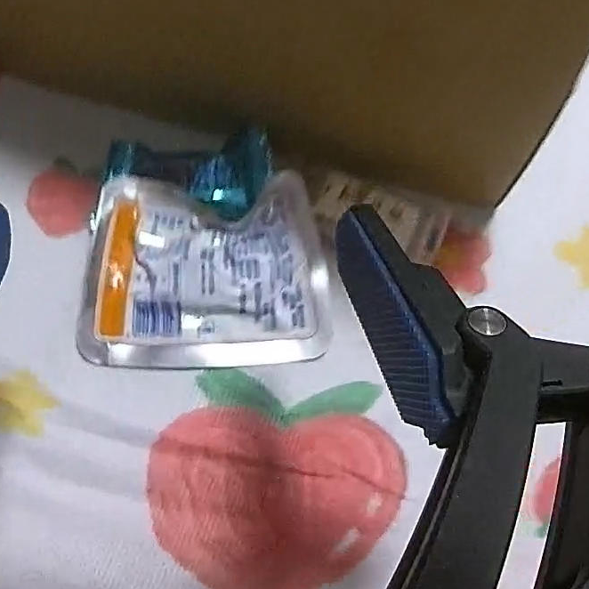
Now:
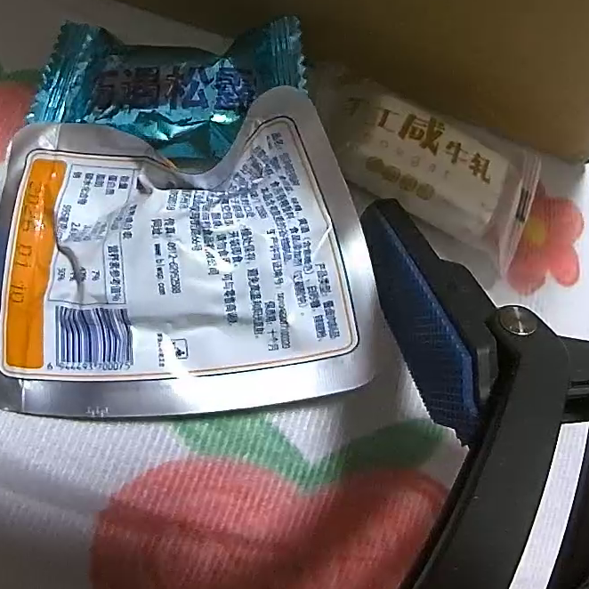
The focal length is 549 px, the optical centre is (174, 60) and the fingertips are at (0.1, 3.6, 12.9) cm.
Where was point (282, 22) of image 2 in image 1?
[255, 128]
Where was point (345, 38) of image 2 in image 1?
[297, 137]
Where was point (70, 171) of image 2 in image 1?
[145, 211]
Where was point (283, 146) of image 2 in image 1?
[282, 207]
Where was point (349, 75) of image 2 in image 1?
[308, 161]
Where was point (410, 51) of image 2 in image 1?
[343, 142]
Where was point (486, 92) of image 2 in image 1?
[401, 163]
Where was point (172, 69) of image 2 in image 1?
[185, 166]
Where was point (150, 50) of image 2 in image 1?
[170, 155]
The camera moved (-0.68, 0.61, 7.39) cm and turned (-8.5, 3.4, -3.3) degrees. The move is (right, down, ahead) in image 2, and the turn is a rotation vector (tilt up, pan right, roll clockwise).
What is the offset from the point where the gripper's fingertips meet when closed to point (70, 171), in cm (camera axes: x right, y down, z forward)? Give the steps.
Match in image 1: (145, 211)
Lens distortion: too large to triangulate
Depth ~ 11.8 cm
Right of the camera = (x - centre x) * depth / focal length = (70 - 174) * 11.8 / 549 = -2.2 cm
Down from the camera = (y - centre y) * depth / focal length = (171 - 60) * 11.8 / 549 = 2.4 cm
From the fingertips = (right, down, depth) - fingertips = (-2.2, 2.4, 11.8) - (0.1, 3.6, 12.9) = (-2.3, -1.2, -1.1) cm
Between the fingers? maybe
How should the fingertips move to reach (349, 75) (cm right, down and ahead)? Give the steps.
Match in image 1: (308, 161)
Lens distortion: small
Corrected for the turn = (308, 161) rotated by (8.5, -3.4, 3.3) degrees = (268, 84)
Shift in x = 268 - 349 = -81 px
Pixels from centre = 268 - 174 = 94 px
Depth = (focal length * move right - pixels from centre * move ahead) / shift = (549 * (-0.68) - 94 * 7.39) / (-81) = (-373.32 - 694.66) / (-81) = -1067.98 / (-81) = 13.2 cm
Right of the camera ~ 4.4 cm
Down from the camera ~ 0.4 cm
From the fingertips = (right, down, depth) - fingertips = (4.4, 0.4, 13.2) - (0.1, 3.6, 12.9) = (4.3, -3.2, 0.3) cm
Between the fingers? no
